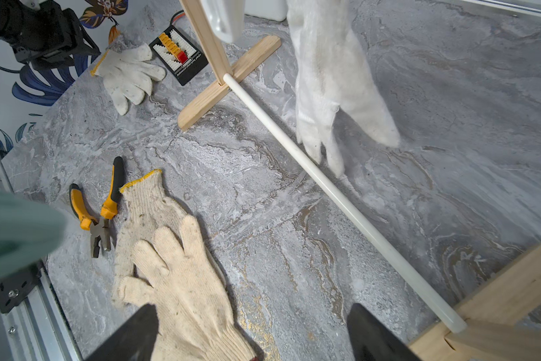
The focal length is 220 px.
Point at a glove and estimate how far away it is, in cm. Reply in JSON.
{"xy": [126, 74], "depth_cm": 47.9}
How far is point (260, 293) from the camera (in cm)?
26.8
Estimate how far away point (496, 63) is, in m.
0.280
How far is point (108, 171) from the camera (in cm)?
40.8
